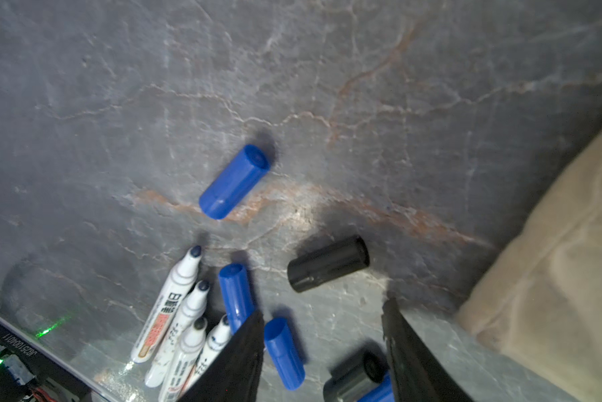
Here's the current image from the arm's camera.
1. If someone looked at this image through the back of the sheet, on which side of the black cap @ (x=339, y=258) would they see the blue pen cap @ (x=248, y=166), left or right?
Right.
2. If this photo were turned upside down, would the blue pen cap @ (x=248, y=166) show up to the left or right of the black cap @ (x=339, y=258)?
Right.
